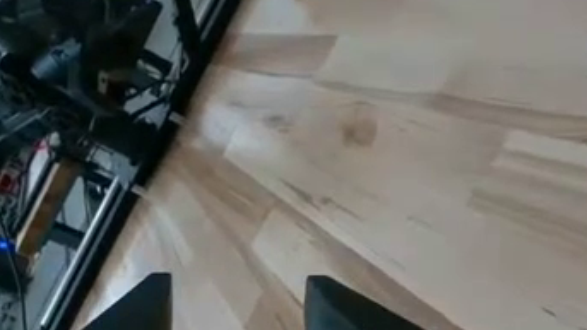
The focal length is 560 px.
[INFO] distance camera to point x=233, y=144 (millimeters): 520
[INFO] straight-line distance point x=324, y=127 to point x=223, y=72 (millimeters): 273
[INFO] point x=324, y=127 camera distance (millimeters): 396
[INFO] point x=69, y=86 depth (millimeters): 542
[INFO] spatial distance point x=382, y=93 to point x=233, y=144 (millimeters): 196
